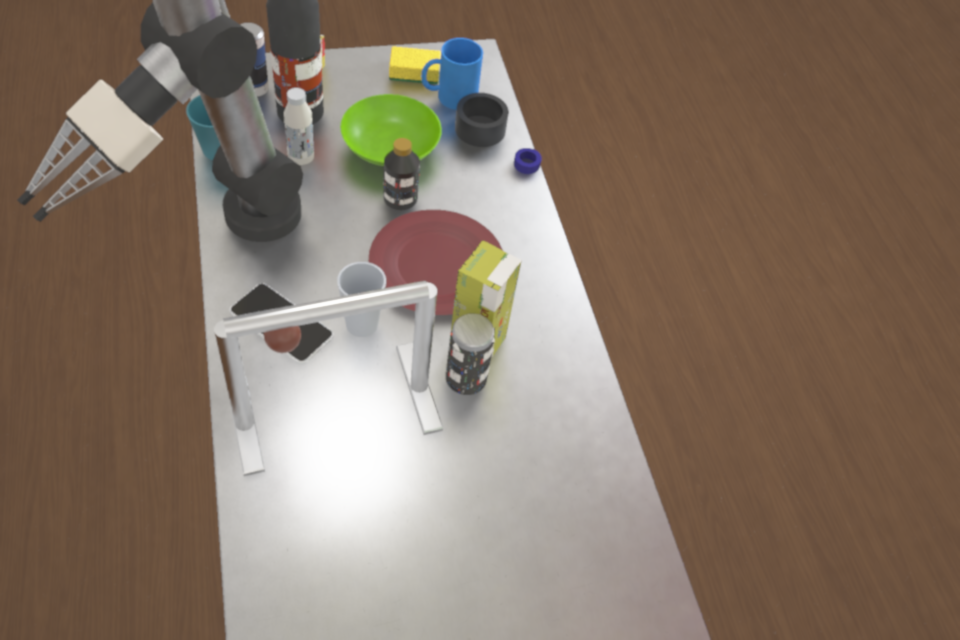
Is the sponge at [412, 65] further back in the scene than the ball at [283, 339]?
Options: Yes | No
Yes
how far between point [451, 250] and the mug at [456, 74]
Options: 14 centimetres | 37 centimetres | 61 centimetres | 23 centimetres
37 centimetres
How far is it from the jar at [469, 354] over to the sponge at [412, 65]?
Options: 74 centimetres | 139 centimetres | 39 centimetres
74 centimetres
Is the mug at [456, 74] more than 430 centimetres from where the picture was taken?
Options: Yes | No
No
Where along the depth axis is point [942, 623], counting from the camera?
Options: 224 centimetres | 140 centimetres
224 centimetres
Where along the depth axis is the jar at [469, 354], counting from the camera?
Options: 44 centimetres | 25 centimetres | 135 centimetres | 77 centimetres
135 centimetres
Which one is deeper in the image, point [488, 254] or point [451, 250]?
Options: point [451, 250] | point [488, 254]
point [451, 250]
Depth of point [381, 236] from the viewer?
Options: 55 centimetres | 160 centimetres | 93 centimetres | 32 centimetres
160 centimetres
